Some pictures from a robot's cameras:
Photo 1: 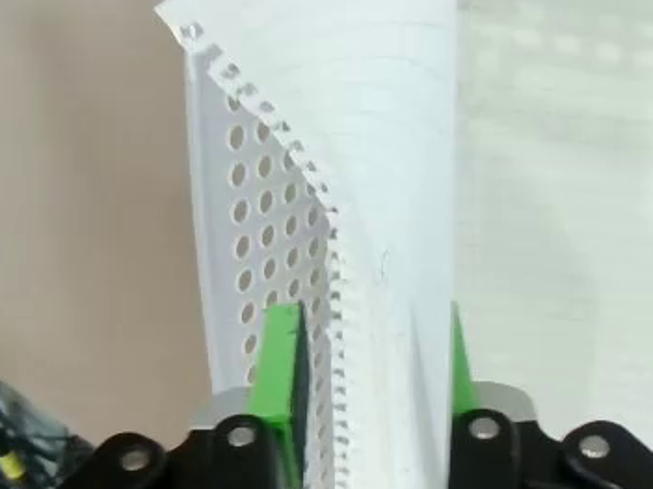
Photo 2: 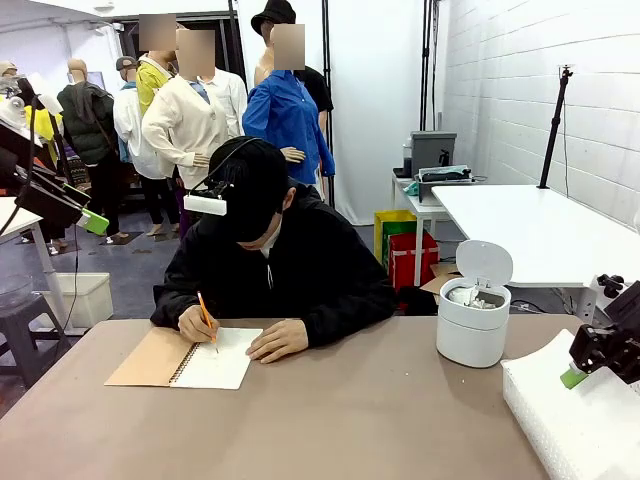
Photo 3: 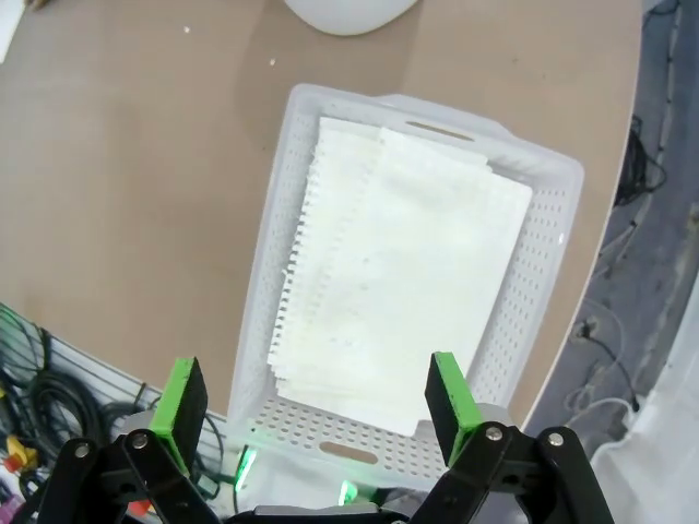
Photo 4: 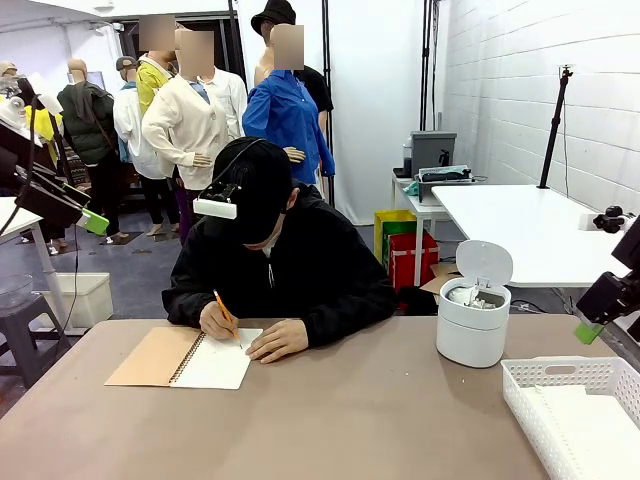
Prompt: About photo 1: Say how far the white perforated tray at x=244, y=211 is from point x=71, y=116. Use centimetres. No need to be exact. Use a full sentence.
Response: From the white perforated tray at x=244, y=211 to point x=71, y=116 it is 19 cm.

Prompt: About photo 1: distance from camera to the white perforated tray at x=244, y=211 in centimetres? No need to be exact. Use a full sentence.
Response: The white perforated tray at x=244, y=211 is at a depth of 22 cm.

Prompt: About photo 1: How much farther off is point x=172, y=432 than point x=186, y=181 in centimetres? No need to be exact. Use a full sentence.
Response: Point x=172, y=432 sits deeper in the scene than point x=186, y=181, by 8 cm.

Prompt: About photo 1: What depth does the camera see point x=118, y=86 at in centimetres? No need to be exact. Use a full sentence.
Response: Point x=118, y=86 is at a depth of 32 cm.

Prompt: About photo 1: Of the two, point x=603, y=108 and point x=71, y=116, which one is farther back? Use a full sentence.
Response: Of point x=603, y=108 and point x=71, y=116, the camera is farther from point x=71, y=116.

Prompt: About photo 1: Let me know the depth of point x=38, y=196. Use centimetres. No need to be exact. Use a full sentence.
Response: The camera sees point x=38, y=196 at a depth of 39 cm.

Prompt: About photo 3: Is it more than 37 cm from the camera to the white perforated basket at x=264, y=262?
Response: Nope.

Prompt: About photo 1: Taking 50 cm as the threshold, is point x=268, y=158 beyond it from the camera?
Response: Nope.

